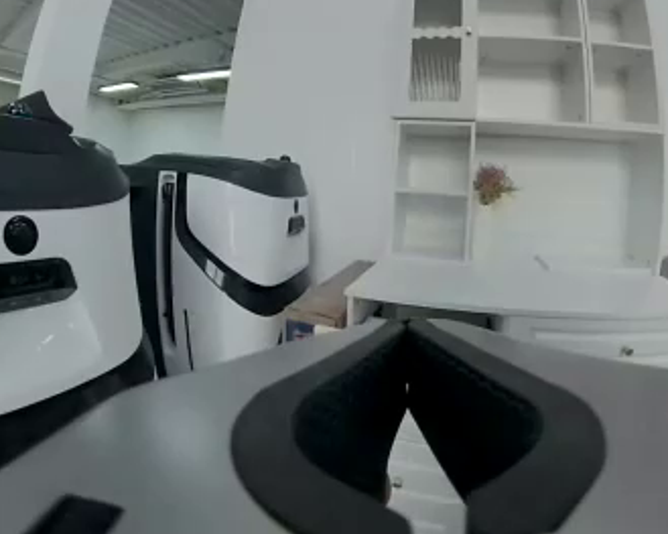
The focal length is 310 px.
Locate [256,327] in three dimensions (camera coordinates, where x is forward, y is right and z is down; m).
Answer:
(0.997, -0.238, 0.191)

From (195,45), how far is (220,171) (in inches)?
132.48

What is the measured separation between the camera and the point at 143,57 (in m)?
3.37

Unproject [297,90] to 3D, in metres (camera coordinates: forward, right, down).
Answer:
(1.331, -0.208, -0.831)

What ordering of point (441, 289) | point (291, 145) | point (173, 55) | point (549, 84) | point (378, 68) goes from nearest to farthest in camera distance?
point (441, 289)
point (549, 84)
point (378, 68)
point (291, 145)
point (173, 55)

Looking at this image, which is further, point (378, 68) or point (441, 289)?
point (378, 68)

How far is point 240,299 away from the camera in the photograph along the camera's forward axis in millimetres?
961

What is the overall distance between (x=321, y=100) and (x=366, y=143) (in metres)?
0.31

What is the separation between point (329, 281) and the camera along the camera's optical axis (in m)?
1.08

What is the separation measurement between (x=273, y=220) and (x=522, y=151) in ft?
3.27

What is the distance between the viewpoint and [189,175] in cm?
89.6

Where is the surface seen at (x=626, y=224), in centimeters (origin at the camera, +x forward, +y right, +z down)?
(91.0, 117.8, -9.7)

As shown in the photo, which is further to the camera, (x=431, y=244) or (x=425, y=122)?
(x=431, y=244)

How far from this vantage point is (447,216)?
118.7 centimetres

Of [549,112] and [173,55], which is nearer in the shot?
[549,112]

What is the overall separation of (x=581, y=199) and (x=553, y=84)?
20.01 inches

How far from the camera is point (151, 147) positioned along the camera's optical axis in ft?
14.72

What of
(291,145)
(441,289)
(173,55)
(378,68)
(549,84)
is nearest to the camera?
(441,289)

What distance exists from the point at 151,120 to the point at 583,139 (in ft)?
18.50

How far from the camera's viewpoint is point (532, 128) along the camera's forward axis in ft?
2.80

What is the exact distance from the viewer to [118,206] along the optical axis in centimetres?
52.3

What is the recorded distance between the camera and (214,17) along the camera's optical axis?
2.35 m

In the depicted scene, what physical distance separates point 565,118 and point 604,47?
322 millimetres
